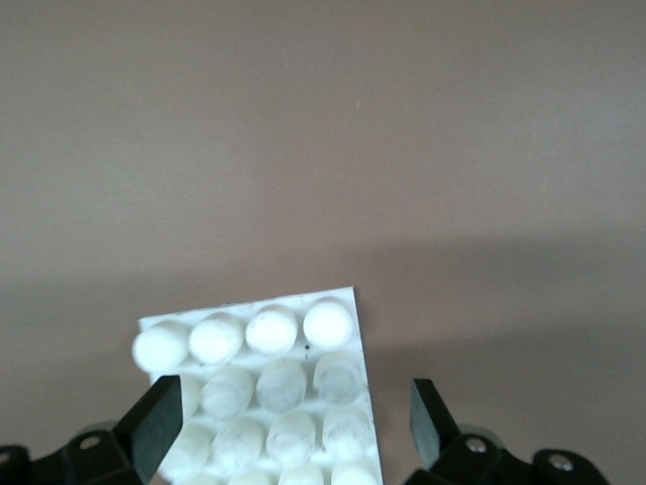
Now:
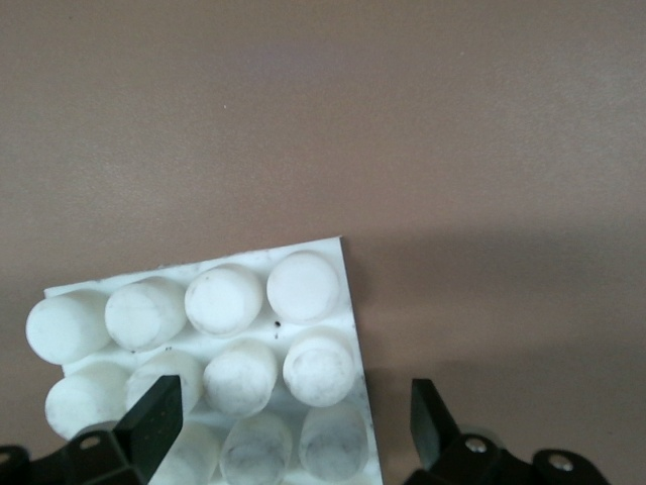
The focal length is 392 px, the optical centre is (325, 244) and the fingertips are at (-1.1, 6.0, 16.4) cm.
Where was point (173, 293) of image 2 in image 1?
[236, 326]
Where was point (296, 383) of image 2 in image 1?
[322, 391]
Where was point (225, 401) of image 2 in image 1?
[273, 402]
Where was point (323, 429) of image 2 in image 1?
[339, 423]
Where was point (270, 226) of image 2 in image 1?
[303, 278]
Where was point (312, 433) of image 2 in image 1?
[331, 425]
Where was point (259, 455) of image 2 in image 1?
[295, 440]
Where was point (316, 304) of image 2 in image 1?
[336, 336]
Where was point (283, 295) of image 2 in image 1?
[314, 329]
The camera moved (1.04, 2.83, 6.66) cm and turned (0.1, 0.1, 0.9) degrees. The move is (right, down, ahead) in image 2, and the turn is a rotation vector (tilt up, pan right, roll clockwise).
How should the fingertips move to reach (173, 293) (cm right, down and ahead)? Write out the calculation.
Match in image 1: (236, 326)
Lens distortion: small
Without the rotation = (236, 326) rotated by (-0.1, -0.1, -0.9) degrees = (237, 328)
Parallax in x = 237 - 173 = 64 px
Pixels from centre = 237 - 325 = -88 px
Depth = (focal length * move right - pixels from centre * move ahead) / parallax = (392 * 1.04 - (-88) * 6.66) / 64 = (407.68 - (-586.08)) / 64 = 993.76 / 64 = 15.5 cm
Right of the camera = (x - centre x) * depth / focal length = (173 - 325) * 15.5 / 392 = -6.0 cm
Down from the camera = (y - centre y) * depth / focal length = (293 - 244) * 15.5 / 392 = 1.9 cm
From the fingertips = (right, down, depth) - fingertips = (-6.0, 1.9, 15.5) - (-1.1, 6.0, 16.4) = (-4.9, -4.1, -0.9) cm
Is that point where the fingertips would close? no
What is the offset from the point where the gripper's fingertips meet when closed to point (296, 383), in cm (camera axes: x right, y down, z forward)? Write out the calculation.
Match in image 1: (322, 391)
Lens distortion: small
Without the rotation = (322, 391) rotated by (-0.1, -0.1, -0.9) degrees = (324, 392)
Parallax in x = 324 - 296 = 28 px
Pixels from centre = 324 - 325 = -1 px
Depth = (focal length * move right - pixels from centre * move ahead) / parallax = (392 * 1.04 - (-1) * 6.66) / 28 = (407.68 - (-6.66)) / 28 = 414.34 / 28 = 14.8 cm
Right of the camera = (x - centre x) * depth / focal length = (296 - 325) * 14.8 / 392 = -1.1 cm
Down from the camera = (y - centre y) * depth / focal length = (383 - 244) * 14.8 / 392 = 5.2 cm
From the fingertips = (right, down, depth) - fingertips = (-1.1, 5.2, 14.8) - (-1.1, 6.0, 16.4) = (0.0, -0.8, -1.6) cm
Is that point where the fingertips would close? yes
